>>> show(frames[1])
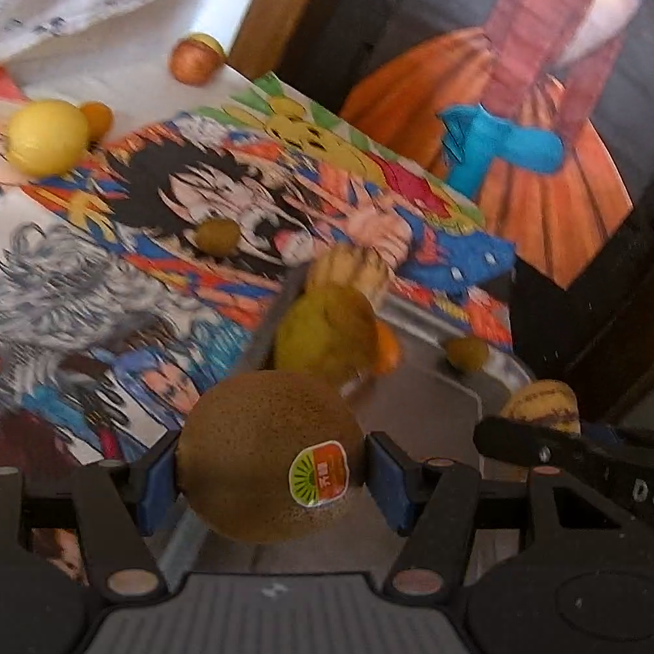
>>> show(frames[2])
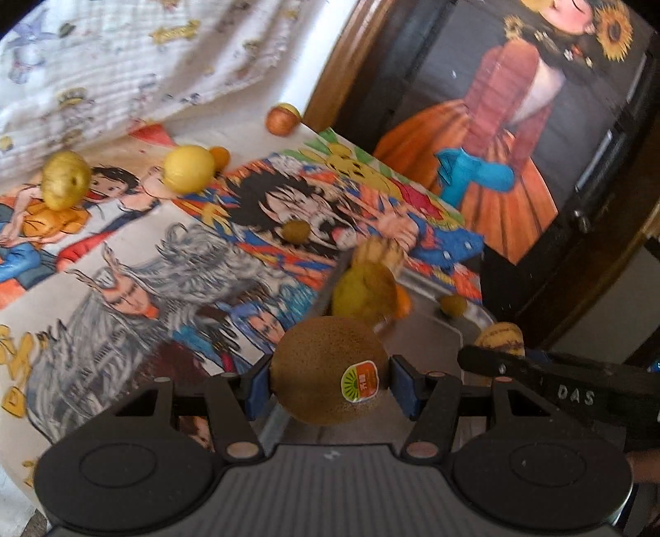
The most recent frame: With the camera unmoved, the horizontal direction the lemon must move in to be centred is right.
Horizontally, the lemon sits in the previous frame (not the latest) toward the left.
